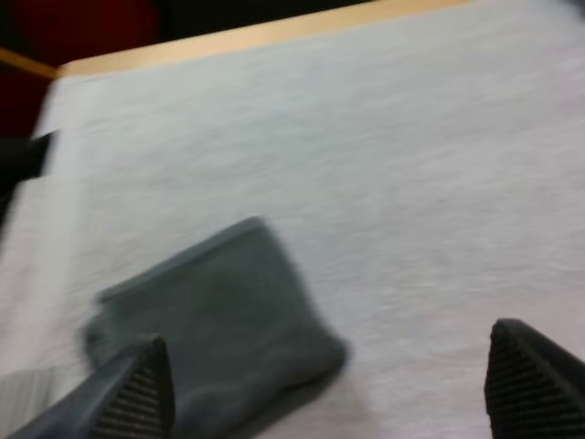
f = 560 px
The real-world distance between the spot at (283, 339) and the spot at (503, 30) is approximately 0.47 meters.
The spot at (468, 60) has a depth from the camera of 0.58 meters.
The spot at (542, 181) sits 0.45 meters from the camera.
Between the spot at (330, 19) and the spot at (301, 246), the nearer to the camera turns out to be the spot at (301, 246).
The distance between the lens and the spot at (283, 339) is 0.32 meters.
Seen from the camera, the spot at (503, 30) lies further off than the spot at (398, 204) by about 0.16 meters.
